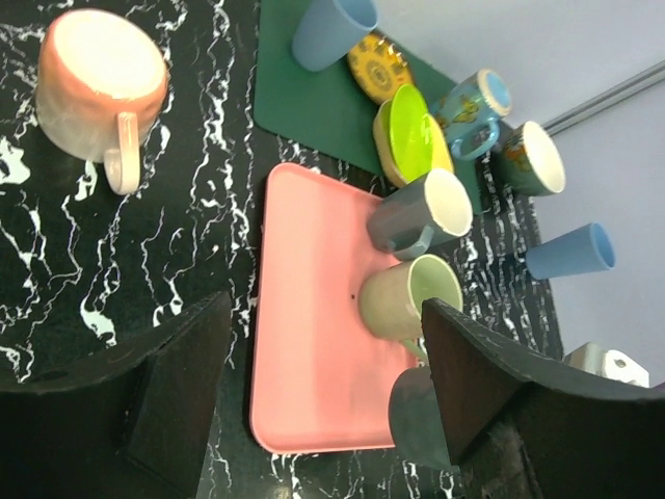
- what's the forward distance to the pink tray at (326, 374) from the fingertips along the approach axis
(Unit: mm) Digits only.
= 99
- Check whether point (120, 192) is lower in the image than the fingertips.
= no
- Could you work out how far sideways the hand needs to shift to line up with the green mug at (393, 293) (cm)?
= right: 6.4
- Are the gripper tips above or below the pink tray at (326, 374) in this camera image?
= above
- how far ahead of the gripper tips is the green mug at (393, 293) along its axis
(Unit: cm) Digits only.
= 16.8
